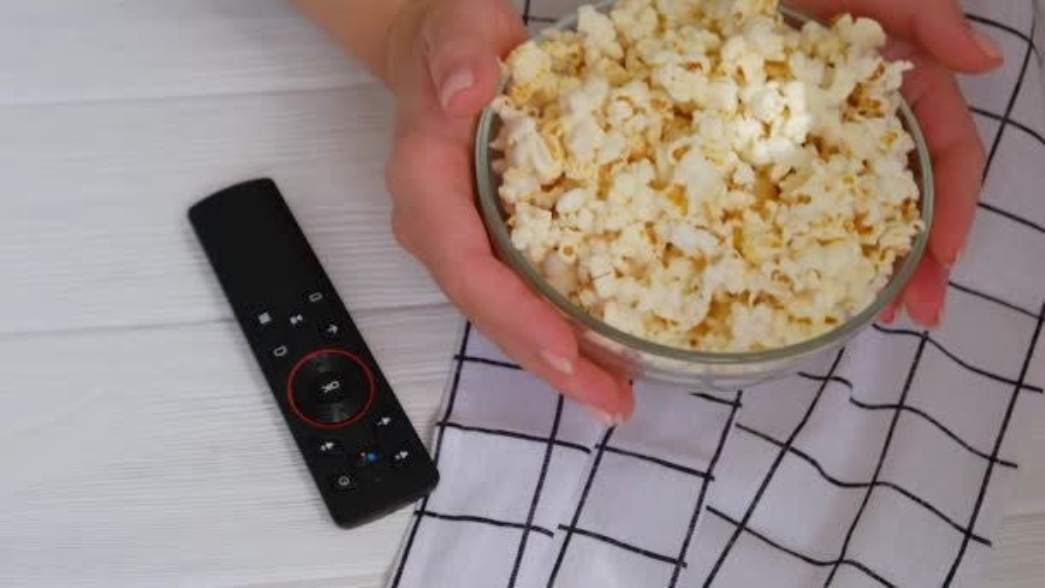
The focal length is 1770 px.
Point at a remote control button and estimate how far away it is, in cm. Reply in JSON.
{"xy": [330, 389], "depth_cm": 73.5}
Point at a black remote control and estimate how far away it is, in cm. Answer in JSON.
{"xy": [313, 355], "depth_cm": 74.4}
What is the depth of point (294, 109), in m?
0.813
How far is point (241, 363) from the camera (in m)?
0.750
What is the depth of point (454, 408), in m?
0.743
